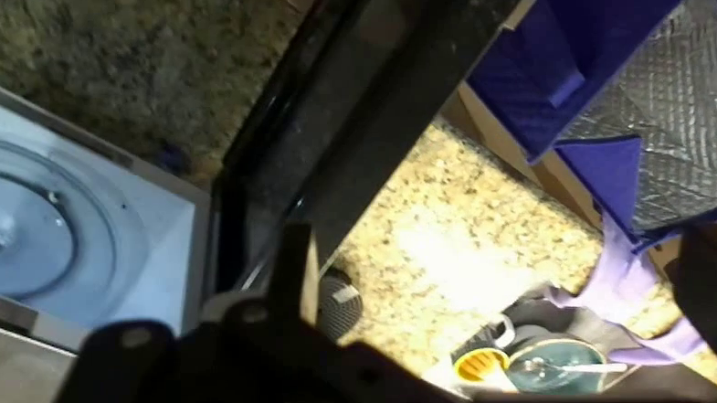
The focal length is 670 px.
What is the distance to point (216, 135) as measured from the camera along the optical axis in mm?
723

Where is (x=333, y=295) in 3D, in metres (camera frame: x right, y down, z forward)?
(-0.030, 0.118, 0.844)

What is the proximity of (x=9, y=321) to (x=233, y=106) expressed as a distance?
0.325 metres

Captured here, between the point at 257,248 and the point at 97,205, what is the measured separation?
8.62 inches

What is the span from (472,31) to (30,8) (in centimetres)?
45.3

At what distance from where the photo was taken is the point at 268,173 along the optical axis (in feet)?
2.042

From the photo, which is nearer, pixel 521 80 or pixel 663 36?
pixel 521 80

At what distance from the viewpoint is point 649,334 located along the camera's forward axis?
1018 mm

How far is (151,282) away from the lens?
708 millimetres

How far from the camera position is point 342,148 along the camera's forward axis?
0.440 meters

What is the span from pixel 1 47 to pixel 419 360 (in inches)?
26.40

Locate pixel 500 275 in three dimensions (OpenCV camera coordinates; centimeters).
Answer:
(19.1, 9.9, 89.4)

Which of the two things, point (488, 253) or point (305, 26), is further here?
point (488, 253)

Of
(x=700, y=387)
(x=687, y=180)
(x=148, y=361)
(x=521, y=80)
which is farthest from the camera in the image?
(x=700, y=387)

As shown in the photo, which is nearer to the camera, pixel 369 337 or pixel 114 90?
pixel 114 90

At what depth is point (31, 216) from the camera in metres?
0.667

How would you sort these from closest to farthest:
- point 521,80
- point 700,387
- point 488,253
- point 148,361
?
point 148,361 < point 521,80 < point 488,253 < point 700,387

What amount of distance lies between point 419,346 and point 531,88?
0.509 m

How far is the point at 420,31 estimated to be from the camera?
383 millimetres

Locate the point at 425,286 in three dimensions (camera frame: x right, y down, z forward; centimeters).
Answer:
(8.9, 11.3, 89.2)

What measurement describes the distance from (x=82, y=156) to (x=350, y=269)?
0.354 m

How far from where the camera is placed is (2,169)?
25.22 inches

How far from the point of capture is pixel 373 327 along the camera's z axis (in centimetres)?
93.1
